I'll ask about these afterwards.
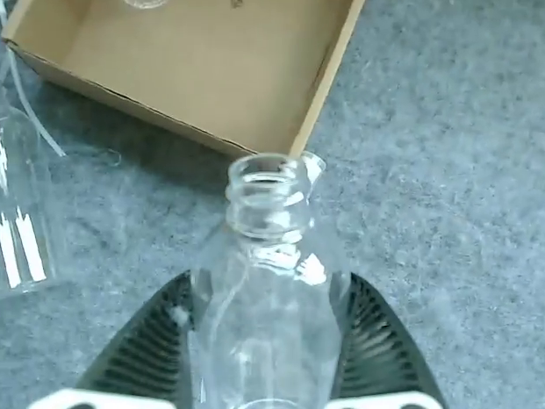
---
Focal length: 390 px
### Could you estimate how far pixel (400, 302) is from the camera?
From where the picture was taken, pixel (400, 302) is about 229 mm away.

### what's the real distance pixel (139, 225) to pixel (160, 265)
Measured point to point, pixel (139, 225) and pixel (160, 265) are 25 mm apart.

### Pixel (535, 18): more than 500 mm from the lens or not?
no

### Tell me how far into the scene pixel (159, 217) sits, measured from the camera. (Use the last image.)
From the lens, pixel (159, 217) is about 222 mm away.

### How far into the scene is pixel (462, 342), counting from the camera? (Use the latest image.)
Measured from the camera, pixel (462, 342) is 229 mm away.

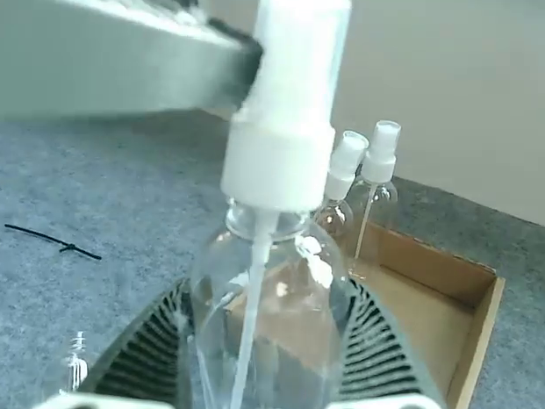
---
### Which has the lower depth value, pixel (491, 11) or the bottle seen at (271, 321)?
Of pixel (491, 11) and the bottle seen at (271, 321), the one in front from the camera's view is the bottle seen at (271, 321).

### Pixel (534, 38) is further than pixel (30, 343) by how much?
The front-to-back separation from pixel (30, 343) back to pixel (534, 38) is 73 mm.

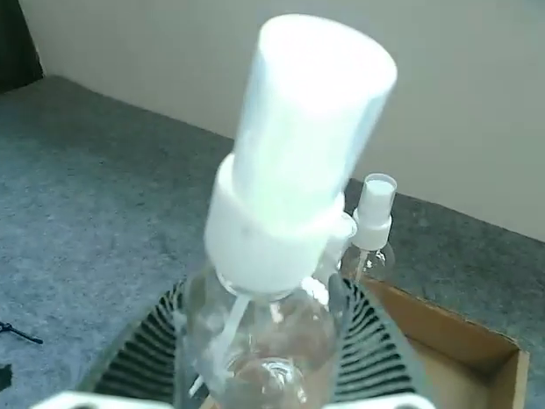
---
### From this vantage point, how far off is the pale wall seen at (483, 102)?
The scene depth at the pale wall seen at (483, 102) is 337 mm.

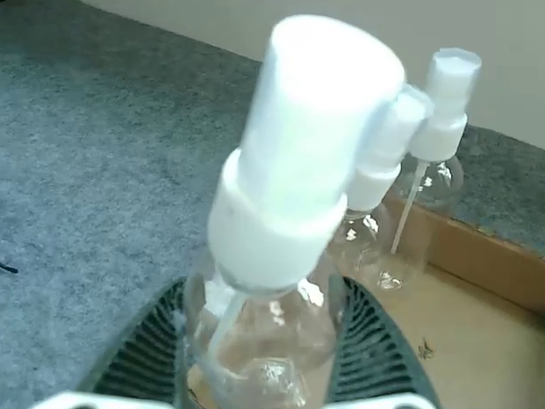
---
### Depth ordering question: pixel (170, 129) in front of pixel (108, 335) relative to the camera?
no

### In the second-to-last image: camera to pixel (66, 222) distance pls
The distance between the lens and pixel (66, 222) is 386 mm.

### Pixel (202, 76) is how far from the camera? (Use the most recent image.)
Seen from the camera, pixel (202, 76) lies at a depth of 405 mm.

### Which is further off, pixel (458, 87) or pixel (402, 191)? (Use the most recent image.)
Of pixel (458, 87) and pixel (402, 191), the one sitting further away is pixel (402, 191).

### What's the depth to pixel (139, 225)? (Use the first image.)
Looking through the camera, pixel (139, 225) is about 221 mm away.

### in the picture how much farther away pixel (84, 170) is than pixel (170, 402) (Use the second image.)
The depth offset of pixel (84, 170) relative to pixel (170, 402) is 383 mm.

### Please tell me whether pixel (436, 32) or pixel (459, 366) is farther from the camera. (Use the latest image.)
Comparing pixel (459, 366) and pixel (436, 32), the more distant object is pixel (436, 32).

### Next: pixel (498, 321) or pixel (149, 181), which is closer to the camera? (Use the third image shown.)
In the comparison between pixel (498, 321) and pixel (149, 181), the closer to the camera is pixel (498, 321).

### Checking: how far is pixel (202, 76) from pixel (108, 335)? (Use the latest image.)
Taking depth into account, pixel (202, 76) and pixel (108, 335) are 276 mm apart.

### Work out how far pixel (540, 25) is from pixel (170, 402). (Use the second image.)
A string stretched from pixel (540, 25) to pixel (170, 402) would measure 420 mm.

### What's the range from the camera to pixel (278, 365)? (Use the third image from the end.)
Looking through the camera, pixel (278, 365) is about 99 mm away.

